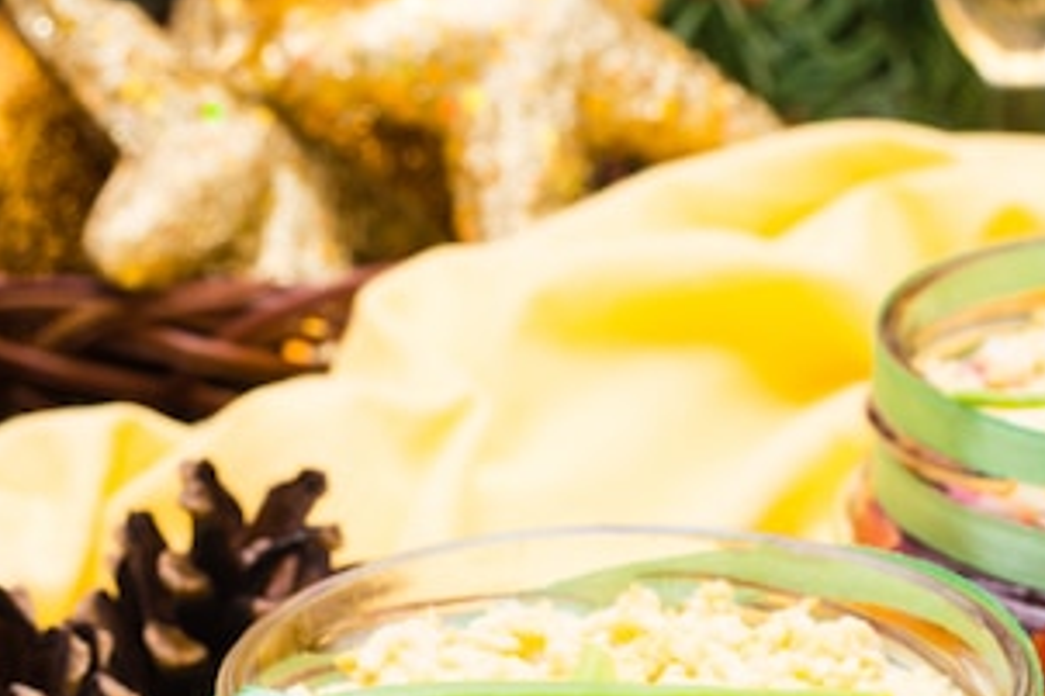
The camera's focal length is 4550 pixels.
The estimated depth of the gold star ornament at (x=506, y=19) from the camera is 81 cm.
